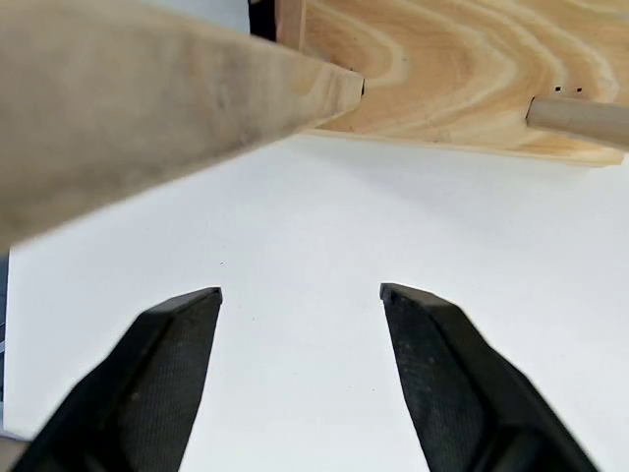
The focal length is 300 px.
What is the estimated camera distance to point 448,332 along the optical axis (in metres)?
0.064

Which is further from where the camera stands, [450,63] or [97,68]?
[450,63]

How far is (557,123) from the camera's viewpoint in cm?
14.2

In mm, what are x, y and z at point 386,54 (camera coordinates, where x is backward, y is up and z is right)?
(-154, 108, 40)

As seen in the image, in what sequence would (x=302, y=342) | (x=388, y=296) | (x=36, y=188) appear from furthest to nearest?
(x=302, y=342) > (x=388, y=296) > (x=36, y=188)

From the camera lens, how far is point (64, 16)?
0.032 metres

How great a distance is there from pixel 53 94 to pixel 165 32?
0.055 ft

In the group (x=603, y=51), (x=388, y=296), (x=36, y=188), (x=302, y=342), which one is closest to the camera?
(x=36, y=188)

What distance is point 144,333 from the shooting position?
6.5cm

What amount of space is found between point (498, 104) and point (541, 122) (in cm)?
2.4

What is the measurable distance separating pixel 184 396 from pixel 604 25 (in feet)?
0.794

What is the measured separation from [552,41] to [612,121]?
0.216 ft

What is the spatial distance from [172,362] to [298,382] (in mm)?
235

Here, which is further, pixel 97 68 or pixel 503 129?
pixel 503 129

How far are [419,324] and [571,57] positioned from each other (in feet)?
0.587

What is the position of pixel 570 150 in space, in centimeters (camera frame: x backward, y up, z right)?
(-17.6, 6.6, 15.5)

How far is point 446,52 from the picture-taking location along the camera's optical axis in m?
0.154

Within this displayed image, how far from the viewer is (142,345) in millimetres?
62

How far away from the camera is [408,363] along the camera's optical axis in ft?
0.266

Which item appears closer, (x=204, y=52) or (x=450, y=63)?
(x=204, y=52)

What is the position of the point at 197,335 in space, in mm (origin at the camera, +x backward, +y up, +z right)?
(-83, -20, -31)

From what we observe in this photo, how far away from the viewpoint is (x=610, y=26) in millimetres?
141

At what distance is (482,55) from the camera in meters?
0.154
